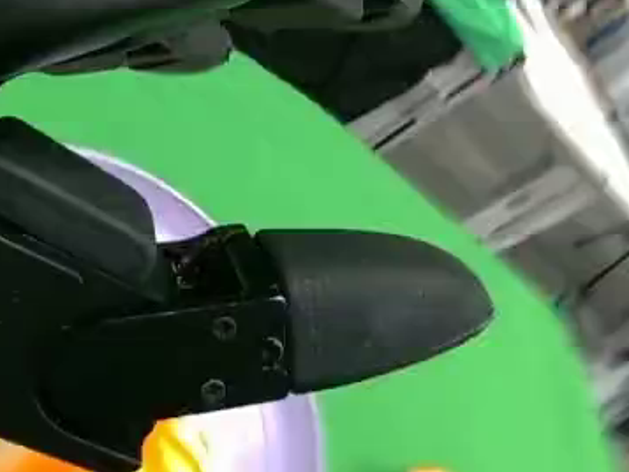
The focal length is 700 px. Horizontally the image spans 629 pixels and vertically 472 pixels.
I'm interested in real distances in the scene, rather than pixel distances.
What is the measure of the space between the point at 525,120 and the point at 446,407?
0.970 m

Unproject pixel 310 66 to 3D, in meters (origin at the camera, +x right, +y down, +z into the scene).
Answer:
(-0.005, -0.252, 1.011)

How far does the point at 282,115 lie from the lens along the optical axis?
511 mm

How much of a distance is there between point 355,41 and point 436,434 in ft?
2.237

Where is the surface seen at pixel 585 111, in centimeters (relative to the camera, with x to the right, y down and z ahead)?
(56.7, -26.3, 145.6)

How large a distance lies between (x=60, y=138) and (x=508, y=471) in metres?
0.358

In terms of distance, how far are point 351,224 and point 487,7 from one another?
0.610 metres

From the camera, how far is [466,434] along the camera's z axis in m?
0.464

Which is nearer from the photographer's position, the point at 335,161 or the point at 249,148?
the point at 249,148

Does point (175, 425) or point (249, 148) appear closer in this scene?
point (175, 425)

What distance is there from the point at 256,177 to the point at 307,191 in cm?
5.2

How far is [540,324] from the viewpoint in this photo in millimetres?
690

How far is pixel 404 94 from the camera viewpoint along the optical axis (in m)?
1.069

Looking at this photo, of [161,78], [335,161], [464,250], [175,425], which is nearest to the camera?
[175,425]

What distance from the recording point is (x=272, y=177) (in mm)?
451

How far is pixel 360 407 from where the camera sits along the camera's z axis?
390 millimetres

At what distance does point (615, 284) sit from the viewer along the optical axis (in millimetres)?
3619

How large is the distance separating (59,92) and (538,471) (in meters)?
0.414

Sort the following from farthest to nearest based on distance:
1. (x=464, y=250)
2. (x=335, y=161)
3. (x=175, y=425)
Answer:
1. (x=464, y=250)
2. (x=335, y=161)
3. (x=175, y=425)

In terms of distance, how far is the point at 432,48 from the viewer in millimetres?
1006

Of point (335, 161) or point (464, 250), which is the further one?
point (464, 250)

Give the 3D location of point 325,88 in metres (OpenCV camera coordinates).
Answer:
(0.016, -0.225, 1.043)

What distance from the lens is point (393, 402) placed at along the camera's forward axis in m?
0.420
